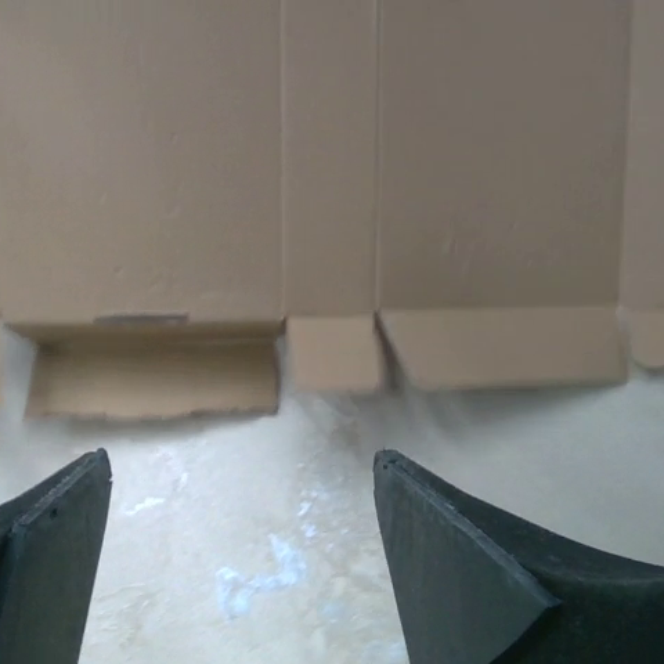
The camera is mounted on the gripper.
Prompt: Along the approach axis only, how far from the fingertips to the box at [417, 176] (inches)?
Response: 9.5

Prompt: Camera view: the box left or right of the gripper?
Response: right

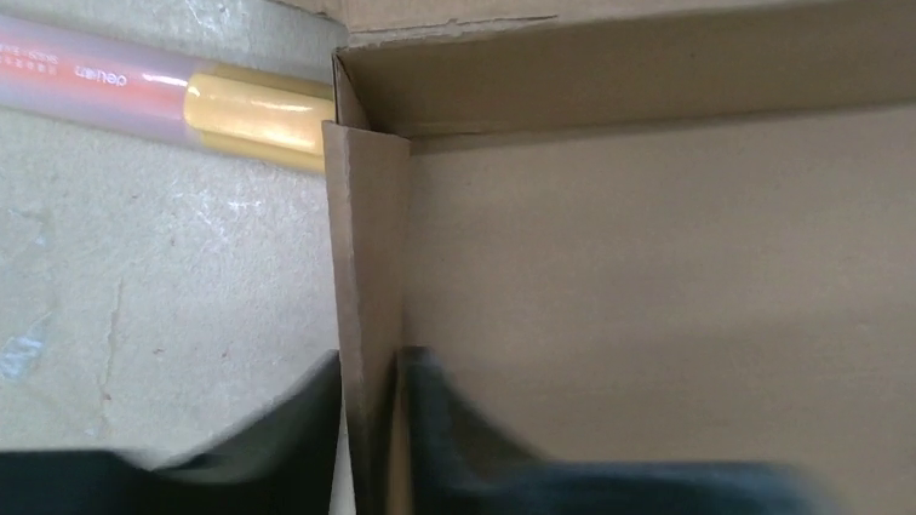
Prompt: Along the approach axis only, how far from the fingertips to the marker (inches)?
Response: 1.9

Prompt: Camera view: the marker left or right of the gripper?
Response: left

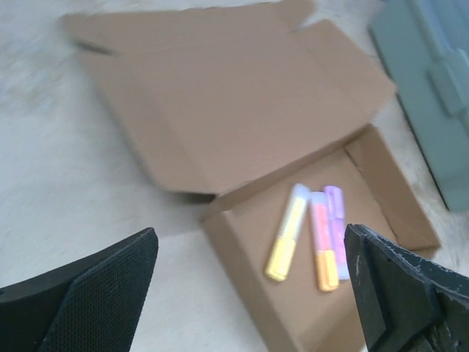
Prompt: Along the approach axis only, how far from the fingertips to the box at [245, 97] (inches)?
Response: 8.7

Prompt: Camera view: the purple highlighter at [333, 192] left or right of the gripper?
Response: right

